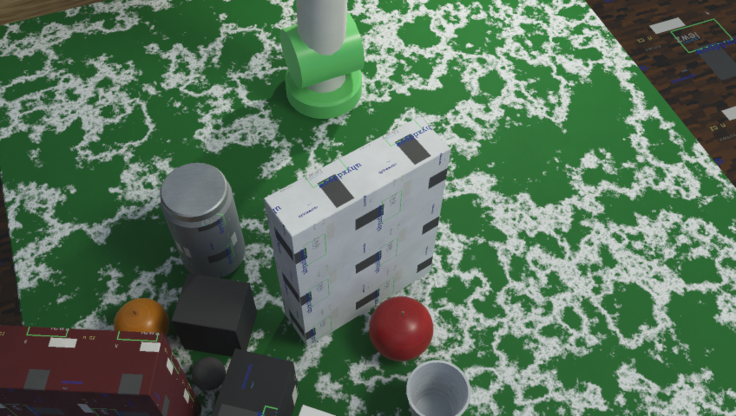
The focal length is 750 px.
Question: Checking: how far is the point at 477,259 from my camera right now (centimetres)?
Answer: 101.1

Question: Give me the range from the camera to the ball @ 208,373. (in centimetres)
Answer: 87.8

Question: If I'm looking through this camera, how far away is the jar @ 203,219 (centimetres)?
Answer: 87.3

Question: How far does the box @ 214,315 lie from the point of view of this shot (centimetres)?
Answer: 87.0

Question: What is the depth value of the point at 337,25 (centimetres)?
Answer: 101.6

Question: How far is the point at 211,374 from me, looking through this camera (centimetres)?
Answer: 87.8

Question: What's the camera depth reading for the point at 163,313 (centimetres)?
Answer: 91.4

